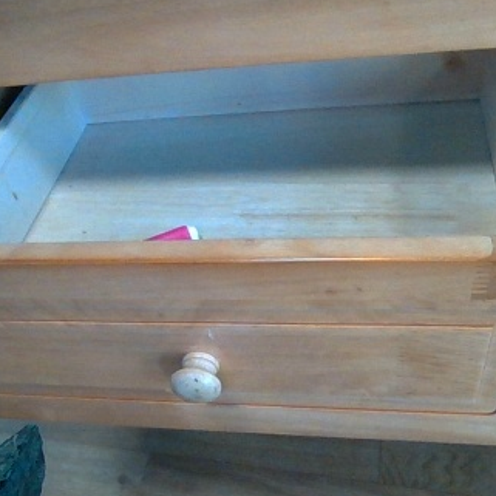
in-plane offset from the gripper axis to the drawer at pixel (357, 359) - Right by 1.9 inches; down by 3.7 inches
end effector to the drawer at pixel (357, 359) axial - 6.3 inches
